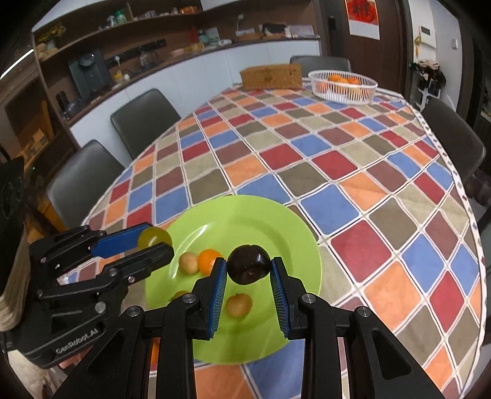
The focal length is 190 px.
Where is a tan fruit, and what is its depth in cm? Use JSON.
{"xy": [188, 262], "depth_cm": 21.6}
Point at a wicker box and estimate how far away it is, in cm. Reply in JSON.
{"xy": [270, 76], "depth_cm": 63.0}
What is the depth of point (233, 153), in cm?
39.4
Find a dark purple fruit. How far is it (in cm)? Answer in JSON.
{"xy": [249, 269], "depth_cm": 11.1}
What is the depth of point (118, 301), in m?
0.08
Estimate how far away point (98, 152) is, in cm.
62.7
